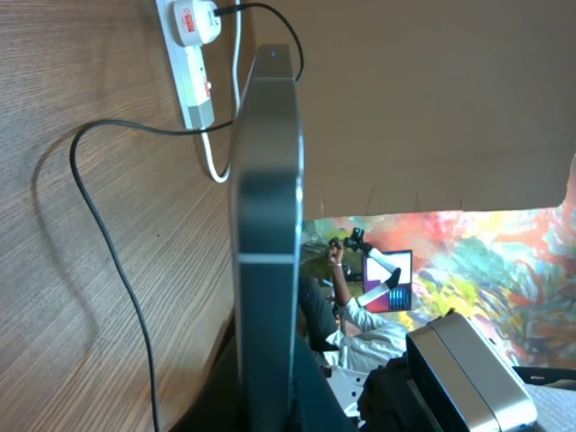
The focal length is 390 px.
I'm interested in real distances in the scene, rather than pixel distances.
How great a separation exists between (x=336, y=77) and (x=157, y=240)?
548 millimetres

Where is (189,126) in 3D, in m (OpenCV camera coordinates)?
(-0.127, -0.114, 0.492)

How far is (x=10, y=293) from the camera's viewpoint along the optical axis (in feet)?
0.782

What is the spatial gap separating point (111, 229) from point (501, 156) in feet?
2.685

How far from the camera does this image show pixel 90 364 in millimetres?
308

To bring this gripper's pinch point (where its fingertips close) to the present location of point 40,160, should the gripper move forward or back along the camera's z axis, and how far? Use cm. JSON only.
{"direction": "forward", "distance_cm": 17.1}

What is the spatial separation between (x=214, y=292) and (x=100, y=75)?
1.092 ft

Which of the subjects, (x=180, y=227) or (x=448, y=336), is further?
(x=180, y=227)

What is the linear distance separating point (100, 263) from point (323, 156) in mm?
638

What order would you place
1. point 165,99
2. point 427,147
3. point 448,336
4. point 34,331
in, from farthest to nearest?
point 427,147
point 165,99
point 34,331
point 448,336

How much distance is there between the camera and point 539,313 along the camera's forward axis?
2536mm

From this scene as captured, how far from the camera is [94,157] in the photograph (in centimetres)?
32.1

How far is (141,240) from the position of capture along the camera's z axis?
1.259ft

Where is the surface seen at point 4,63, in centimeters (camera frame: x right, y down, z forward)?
(-18.3, -9.9, 24.1)

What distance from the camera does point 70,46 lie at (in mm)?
297

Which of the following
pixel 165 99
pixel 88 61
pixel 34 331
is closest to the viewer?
pixel 34 331

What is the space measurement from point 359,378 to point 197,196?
31.9 centimetres

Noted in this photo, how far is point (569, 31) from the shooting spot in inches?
28.46

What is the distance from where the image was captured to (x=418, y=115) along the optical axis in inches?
32.44

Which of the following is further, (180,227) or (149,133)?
(180,227)

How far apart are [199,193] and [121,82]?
0.634 feet

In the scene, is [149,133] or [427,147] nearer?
[149,133]

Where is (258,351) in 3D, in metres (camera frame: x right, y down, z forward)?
(-0.005, 0.021, 0.060)

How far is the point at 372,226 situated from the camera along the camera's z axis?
2.435 meters

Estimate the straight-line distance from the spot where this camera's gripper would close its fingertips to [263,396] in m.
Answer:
0.031

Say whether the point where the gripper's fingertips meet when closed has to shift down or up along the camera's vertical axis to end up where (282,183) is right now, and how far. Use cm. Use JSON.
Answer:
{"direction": "up", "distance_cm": 3.8}

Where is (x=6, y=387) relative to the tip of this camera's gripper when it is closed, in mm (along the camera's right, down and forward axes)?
(-171, 74, 139)
